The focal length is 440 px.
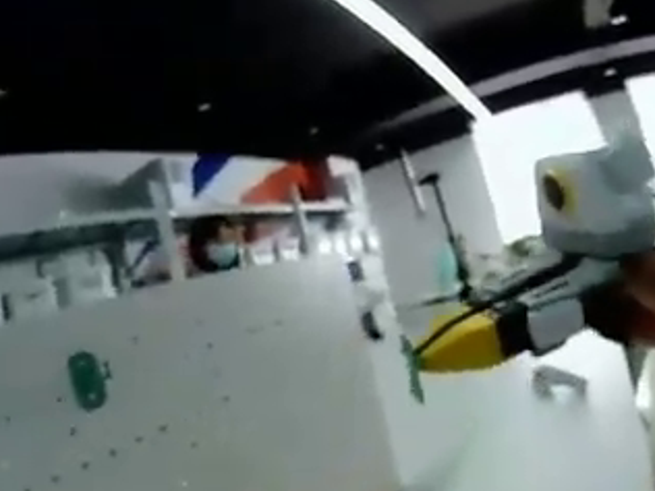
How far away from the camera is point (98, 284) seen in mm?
2169

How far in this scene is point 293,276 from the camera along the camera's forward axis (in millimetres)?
515

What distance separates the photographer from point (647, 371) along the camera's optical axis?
72.2 centimetres

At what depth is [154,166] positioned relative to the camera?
286.1 cm

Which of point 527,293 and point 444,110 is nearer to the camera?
point 527,293

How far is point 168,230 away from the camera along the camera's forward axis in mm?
2611

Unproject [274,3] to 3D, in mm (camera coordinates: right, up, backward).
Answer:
(-312, 1607, -2566)

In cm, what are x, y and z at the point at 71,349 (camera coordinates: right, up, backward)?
(-18.8, -6.9, -27.8)

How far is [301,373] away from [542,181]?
337 mm

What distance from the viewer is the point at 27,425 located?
0.231m

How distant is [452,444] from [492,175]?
5.122m

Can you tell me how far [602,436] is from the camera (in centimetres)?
54.2

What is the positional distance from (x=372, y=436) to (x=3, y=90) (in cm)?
265.4

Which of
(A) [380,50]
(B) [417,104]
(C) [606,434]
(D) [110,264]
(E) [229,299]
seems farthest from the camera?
(B) [417,104]

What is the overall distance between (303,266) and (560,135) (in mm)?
5363

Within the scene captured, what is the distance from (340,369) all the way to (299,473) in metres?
0.152

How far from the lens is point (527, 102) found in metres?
4.999

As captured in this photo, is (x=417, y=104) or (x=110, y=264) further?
(x=417, y=104)

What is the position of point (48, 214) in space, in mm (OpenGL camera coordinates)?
(-1881, 297, -2592)

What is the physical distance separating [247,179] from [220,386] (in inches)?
162.27

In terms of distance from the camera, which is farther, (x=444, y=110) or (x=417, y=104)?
(x=444, y=110)

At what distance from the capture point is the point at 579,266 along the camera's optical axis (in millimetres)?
236

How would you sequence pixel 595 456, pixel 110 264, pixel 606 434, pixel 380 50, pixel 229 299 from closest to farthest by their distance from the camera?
pixel 229 299, pixel 595 456, pixel 606 434, pixel 110 264, pixel 380 50
